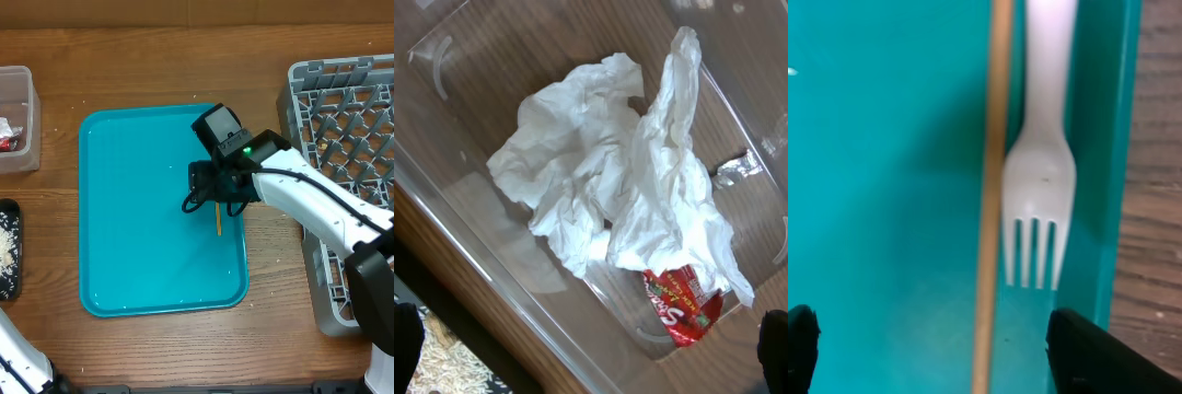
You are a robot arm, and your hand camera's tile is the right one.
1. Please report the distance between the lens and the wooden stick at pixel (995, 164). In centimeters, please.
13.8 cm
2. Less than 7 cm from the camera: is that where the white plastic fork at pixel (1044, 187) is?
No
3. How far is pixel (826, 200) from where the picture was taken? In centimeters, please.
14.7 cm
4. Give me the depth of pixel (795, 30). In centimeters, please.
13.5 cm
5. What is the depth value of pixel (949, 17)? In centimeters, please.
13.0 cm
